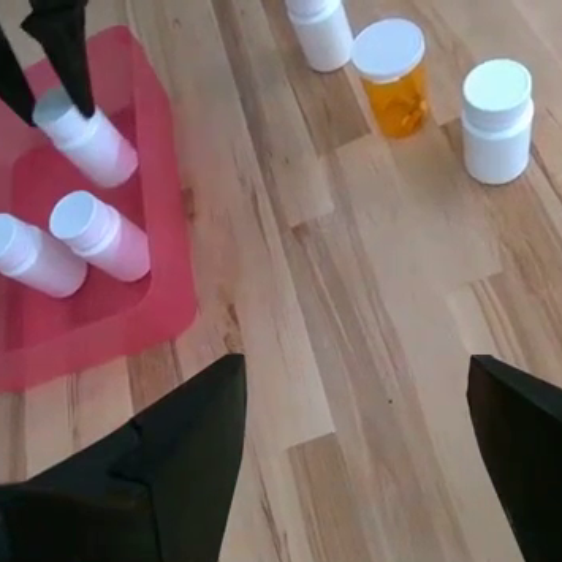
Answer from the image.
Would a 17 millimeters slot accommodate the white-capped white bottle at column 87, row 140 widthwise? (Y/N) N
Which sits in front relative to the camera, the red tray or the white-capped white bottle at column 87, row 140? the white-capped white bottle
